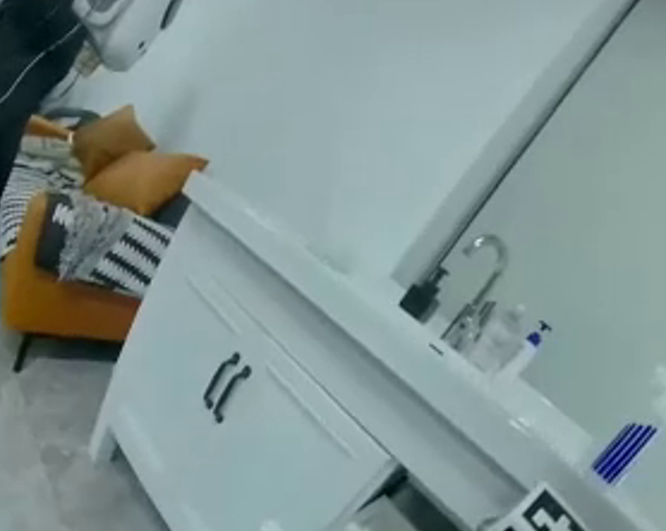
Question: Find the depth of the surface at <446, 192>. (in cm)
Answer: 100.1

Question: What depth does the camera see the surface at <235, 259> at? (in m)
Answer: 0.642

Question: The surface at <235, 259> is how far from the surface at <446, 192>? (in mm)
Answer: 628

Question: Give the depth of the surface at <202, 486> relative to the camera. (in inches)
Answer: 22.6

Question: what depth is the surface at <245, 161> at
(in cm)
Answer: 148.8

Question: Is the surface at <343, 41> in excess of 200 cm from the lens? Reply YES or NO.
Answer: NO

